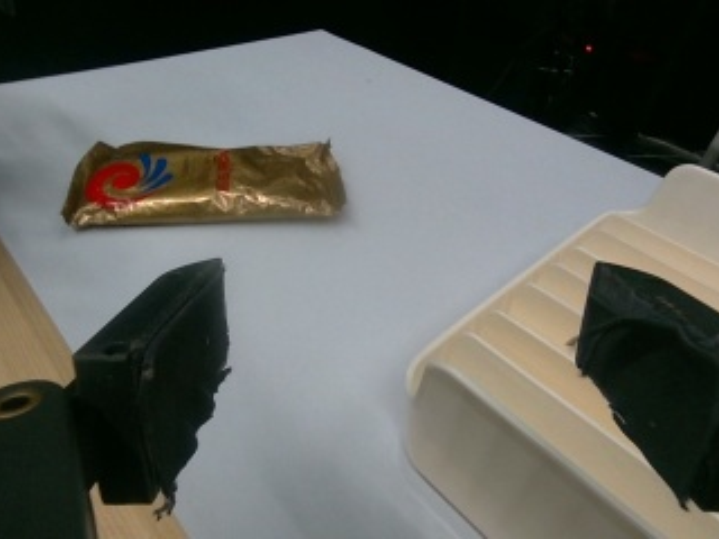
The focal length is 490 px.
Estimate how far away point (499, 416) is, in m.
0.154
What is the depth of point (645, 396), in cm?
7.7
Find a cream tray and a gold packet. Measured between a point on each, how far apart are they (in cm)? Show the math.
Cream tray: pixel (522, 452), depth: about 15.2 cm
Gold packet: pixel (144, 183), depth: about 34.7 cm
Offset across the image: about 23.4 cm
Depth offset = 34.7 - 15.2 = 19.5 cm
Total distance = sqrt(offset across the image^2 + depth offset^2) = sqrt(23.4^2 + 19.5^2) = 30.5 cm
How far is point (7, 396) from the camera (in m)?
0.066
